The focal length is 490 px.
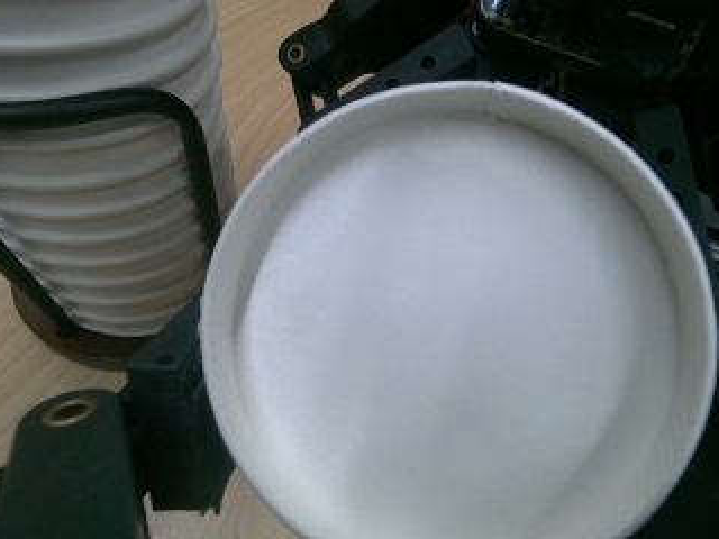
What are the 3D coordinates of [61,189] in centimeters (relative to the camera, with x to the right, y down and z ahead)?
(-8.4, -2.3, 14.3)

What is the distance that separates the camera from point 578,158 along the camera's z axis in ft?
0.219

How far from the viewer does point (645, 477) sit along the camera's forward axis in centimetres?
6.1

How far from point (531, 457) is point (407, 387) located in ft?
0.064

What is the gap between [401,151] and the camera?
7.0 centimetres

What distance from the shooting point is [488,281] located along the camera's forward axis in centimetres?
6.9

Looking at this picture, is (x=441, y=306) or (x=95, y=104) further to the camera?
(x=95, y=104)

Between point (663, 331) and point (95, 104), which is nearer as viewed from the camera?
point (663, 331)

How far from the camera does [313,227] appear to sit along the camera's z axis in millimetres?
73

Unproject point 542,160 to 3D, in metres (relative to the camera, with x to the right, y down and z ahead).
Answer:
(0.026, -0.016, 0.068)

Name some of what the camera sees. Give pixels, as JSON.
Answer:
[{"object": "black wire holder", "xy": [52, 111]}]

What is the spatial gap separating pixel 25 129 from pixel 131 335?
0.110 m

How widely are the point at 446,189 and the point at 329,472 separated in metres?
0.044

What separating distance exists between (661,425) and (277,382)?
53 mm

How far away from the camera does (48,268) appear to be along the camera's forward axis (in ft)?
0.578

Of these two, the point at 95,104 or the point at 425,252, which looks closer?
the point at 425,252

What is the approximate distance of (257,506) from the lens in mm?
190

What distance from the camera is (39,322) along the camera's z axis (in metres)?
0.213
